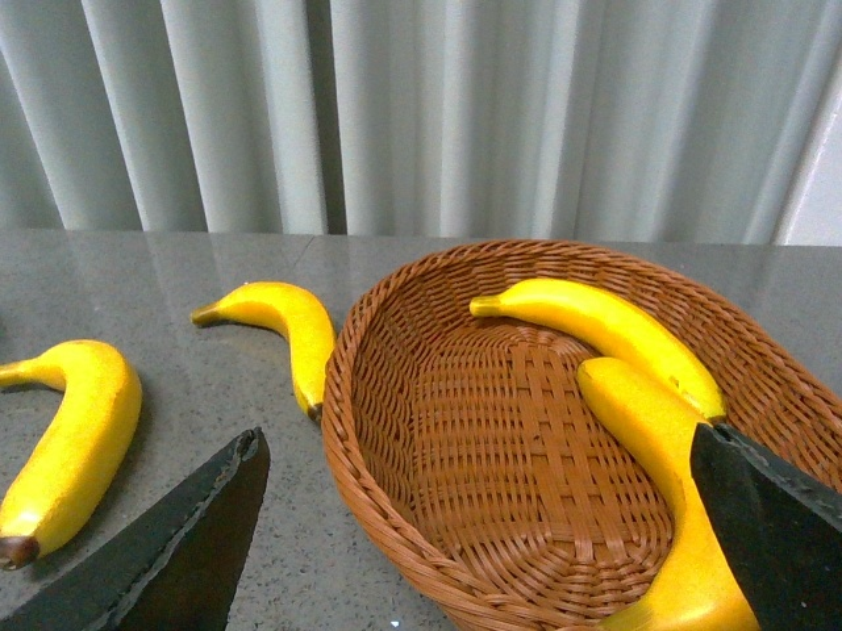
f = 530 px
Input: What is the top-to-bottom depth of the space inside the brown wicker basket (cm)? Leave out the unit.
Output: 6
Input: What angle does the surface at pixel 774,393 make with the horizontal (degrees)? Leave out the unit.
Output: 70
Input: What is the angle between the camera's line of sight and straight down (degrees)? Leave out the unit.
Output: 61
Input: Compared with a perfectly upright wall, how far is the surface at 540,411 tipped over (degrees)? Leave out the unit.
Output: 90
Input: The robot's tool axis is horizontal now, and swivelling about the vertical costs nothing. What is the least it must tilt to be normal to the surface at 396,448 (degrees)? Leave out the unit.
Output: 44
